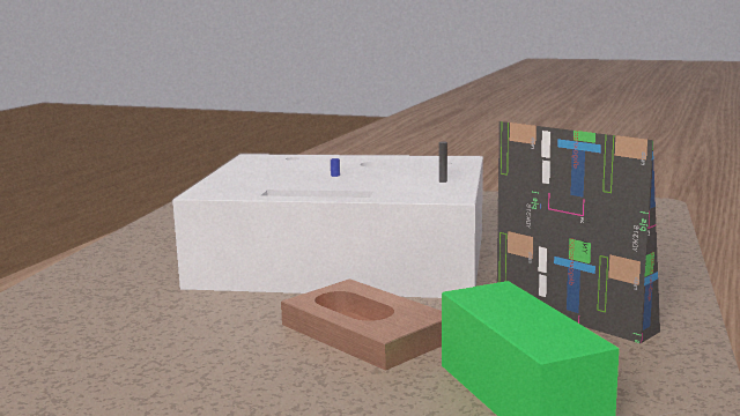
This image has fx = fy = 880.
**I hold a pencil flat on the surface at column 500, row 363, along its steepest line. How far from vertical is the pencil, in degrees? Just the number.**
0

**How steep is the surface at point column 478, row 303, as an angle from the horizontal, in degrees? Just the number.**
0

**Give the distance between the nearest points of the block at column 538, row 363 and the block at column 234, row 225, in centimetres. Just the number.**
8.1

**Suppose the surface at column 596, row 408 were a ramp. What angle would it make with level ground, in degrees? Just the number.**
90

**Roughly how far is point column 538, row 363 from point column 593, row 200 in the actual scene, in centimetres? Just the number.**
14.2

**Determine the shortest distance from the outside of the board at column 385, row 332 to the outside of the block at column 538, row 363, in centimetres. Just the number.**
1.8

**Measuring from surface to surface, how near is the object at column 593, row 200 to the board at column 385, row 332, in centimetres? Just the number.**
6.1

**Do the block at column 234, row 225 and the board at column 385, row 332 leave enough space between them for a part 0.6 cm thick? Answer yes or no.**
Yes

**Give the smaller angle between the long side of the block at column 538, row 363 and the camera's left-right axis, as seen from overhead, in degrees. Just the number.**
69

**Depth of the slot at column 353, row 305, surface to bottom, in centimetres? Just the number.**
1.3

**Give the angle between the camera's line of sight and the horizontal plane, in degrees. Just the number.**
15

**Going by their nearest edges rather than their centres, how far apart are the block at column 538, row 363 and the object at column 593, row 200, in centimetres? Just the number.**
5.8

